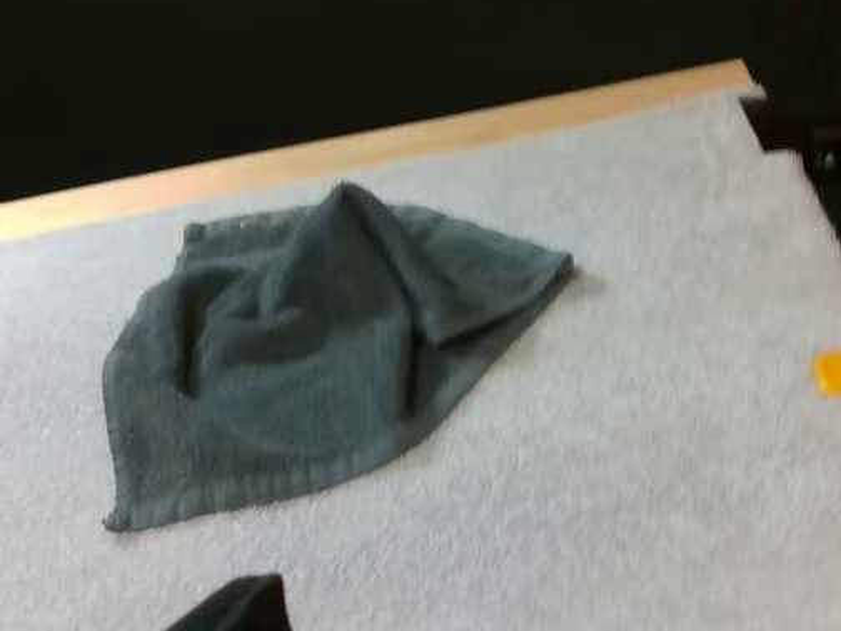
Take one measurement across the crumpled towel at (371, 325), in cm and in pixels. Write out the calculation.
Real span ≈ 24.7 cm
Endpoints: (103, 398), (572, 272)
Span in pixels = √((572 − 103)² + (398 − 272)²) = 486 px
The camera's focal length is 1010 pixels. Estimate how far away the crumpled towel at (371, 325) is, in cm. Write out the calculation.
Distance from the camera = focal length × real span / span in pixels = 1010 × 24.7 / 486 = 51.3 cm
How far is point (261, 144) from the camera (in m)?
0.95
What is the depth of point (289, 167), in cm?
69.8
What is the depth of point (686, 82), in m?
0.69
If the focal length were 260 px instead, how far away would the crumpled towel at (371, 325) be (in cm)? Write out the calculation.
Distance from the camera = focal length × real span / span in pixels = 260 × 24.7 / 486 = 13.2 cm
